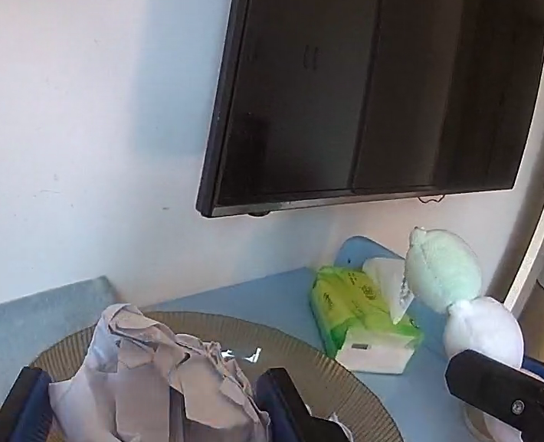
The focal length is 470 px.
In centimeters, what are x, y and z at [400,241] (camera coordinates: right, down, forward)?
(25.6, 3.7, 91.2)

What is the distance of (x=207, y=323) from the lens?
0.373 meters

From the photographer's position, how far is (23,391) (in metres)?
0.087

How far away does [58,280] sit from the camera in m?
0.400

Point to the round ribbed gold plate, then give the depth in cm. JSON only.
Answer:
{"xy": [378, 435], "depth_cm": 31.5}

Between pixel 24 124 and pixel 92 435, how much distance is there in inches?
11.63

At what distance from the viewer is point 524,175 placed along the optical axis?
1623mm

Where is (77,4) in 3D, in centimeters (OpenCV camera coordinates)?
(-13.8, -16.9, 31.0)

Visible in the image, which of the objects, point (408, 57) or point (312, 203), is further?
point (408, 57)

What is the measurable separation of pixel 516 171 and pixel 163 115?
92.9cm

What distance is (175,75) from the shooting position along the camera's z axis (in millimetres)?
404

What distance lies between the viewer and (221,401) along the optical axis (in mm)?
108

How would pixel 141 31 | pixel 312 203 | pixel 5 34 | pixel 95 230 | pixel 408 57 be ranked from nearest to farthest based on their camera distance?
pixel 5 34
pixel 141 31
pixel 95 230
pixel 312 203
pixel 408 57

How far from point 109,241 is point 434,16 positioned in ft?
1.442

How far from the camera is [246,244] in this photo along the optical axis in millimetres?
575

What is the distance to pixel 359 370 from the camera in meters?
0.495

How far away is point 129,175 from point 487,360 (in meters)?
0.340
